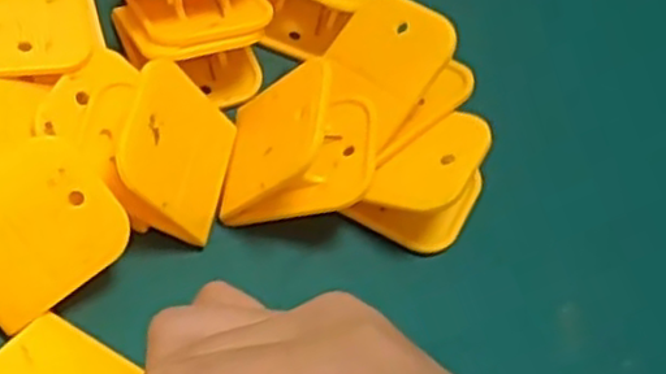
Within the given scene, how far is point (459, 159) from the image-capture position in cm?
31.0

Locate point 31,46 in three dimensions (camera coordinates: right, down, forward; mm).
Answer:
(-104, -49, 288)

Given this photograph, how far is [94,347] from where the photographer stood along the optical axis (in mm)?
267

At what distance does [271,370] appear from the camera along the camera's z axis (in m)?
0.19

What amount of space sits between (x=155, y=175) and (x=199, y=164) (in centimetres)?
2.5

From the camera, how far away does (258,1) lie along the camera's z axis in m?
0.33

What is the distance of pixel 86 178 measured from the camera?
26.5 centimetres

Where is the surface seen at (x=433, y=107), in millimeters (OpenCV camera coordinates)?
(34, -28, 323)

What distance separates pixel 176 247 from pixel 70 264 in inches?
1.74

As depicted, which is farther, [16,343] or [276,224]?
[276,224]

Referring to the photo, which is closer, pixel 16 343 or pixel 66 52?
pixel 16 343

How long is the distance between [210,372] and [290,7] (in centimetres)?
20.6

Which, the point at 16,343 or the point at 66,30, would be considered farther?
the point at 66,30

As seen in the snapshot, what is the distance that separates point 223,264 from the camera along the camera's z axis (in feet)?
1.00

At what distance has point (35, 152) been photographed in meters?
0.26

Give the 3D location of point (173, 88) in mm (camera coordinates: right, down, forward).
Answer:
(-54, -33, 286)

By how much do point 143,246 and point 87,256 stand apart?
0.03m

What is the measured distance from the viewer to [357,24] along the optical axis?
33.2cm

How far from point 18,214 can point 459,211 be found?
15.7 cm

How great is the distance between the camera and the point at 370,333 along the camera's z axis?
7.87 inches
